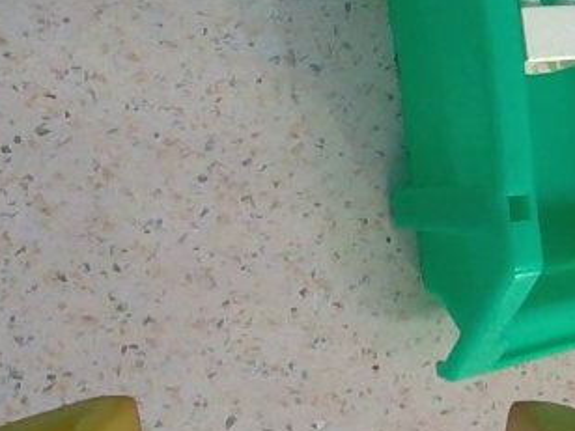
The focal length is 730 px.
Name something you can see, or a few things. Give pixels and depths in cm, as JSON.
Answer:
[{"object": "cream brick", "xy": [562, 34], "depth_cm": 24.4}]

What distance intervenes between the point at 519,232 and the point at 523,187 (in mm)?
12

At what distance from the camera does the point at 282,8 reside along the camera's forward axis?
0.829 ft

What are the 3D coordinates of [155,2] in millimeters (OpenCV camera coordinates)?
(-44, -71, 241)

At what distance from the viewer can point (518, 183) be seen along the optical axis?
18.8cm

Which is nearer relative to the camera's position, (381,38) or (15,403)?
(15,403)

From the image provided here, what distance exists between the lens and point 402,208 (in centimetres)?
25.6

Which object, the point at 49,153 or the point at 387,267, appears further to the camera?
the point at 387,267

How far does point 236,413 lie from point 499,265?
0.348ft

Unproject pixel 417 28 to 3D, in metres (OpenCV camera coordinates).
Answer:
(0.044, -0.063, 0.240)

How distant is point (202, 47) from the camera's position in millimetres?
245

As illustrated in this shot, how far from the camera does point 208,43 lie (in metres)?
0.246

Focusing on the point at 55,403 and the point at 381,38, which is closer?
the point at 55,403

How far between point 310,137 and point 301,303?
0.058 m

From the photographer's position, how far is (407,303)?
10.43 inches

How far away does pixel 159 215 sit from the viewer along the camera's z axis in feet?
0.793

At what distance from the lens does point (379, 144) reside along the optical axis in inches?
10.32

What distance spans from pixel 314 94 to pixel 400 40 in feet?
0.118
